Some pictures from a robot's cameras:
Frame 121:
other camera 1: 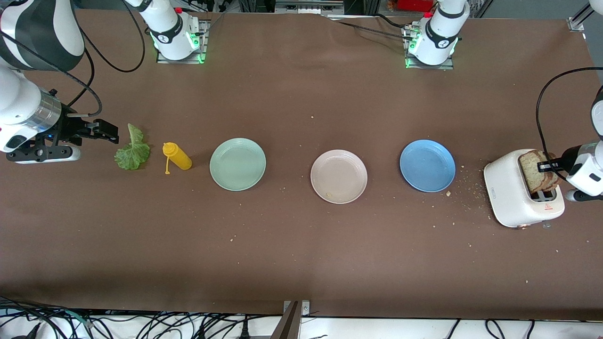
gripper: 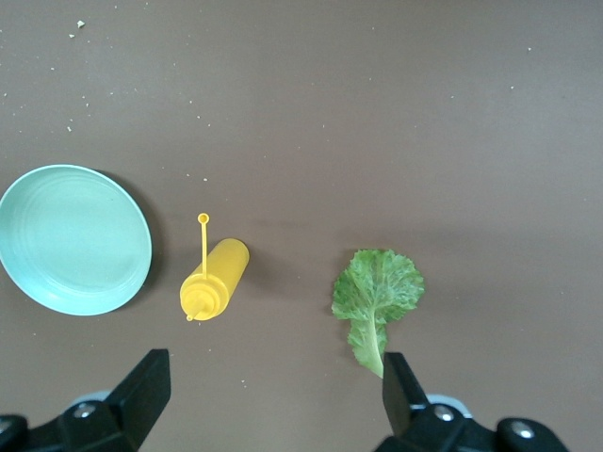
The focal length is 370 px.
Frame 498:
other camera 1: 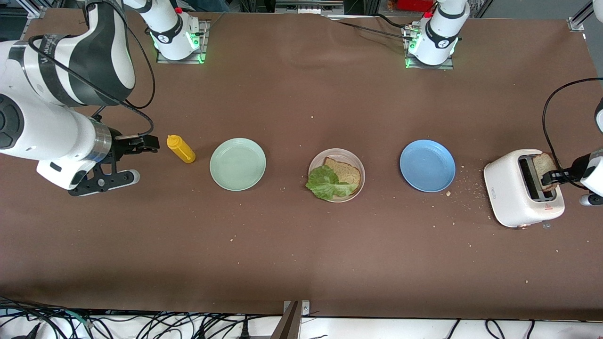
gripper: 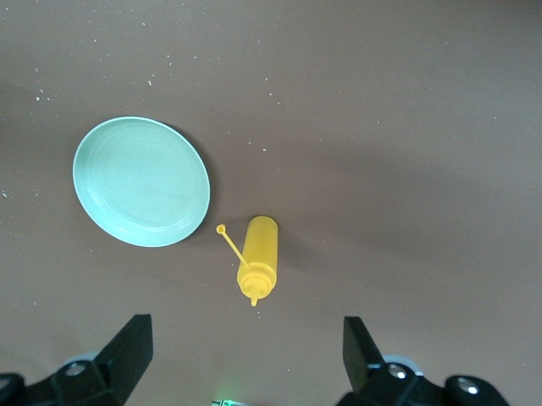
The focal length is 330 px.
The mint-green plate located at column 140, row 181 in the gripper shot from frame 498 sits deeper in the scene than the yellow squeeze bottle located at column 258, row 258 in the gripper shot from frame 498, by 98 mm.
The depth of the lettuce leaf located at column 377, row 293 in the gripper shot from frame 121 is 476 mm.
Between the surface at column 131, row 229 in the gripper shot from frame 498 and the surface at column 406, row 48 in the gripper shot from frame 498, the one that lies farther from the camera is the surface at column 131, row 229 in the gripper shot from frame 498.
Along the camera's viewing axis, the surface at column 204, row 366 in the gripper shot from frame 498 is 644 mm out.
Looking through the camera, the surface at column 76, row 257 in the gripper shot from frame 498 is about 554 mm away.
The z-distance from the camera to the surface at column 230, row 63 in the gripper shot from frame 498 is 431 mm.
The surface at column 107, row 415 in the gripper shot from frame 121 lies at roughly 108 mm from the camera.
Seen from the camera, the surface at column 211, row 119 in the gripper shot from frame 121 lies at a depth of 449 mm.
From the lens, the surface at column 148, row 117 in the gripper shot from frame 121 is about 449 mm away.
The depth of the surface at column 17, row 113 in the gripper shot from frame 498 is 463 mm.
